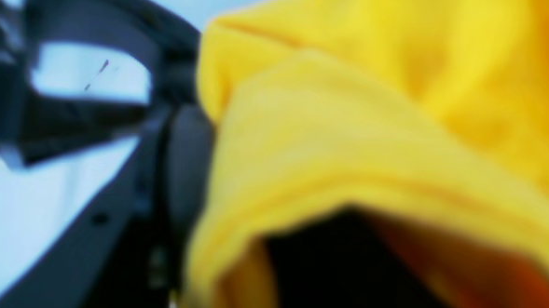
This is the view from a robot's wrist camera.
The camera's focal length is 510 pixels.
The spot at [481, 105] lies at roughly 4.6 in from the camera.
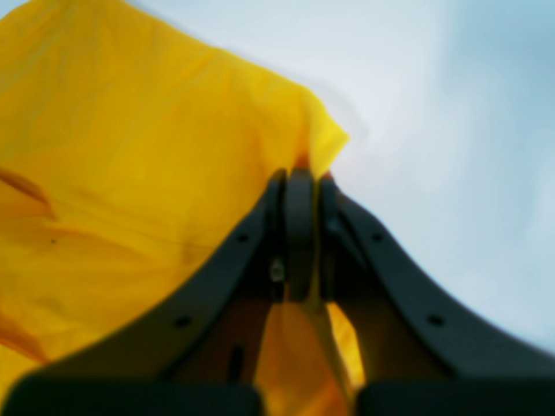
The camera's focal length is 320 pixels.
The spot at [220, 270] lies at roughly 2.8 in from the camera.
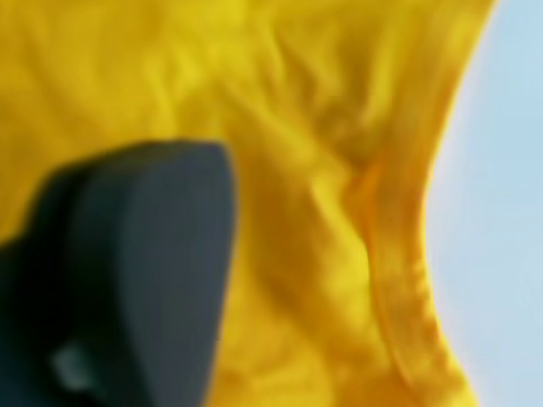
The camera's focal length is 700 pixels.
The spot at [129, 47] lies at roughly 8.9 in from the camera.
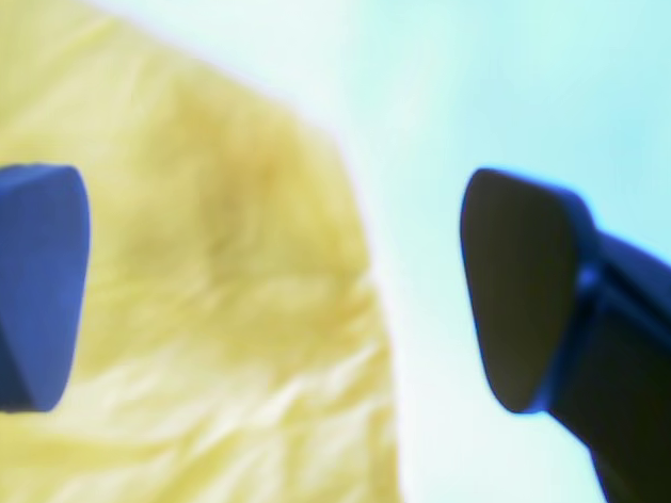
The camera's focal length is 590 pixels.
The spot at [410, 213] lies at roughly 7.7 in from the camera.
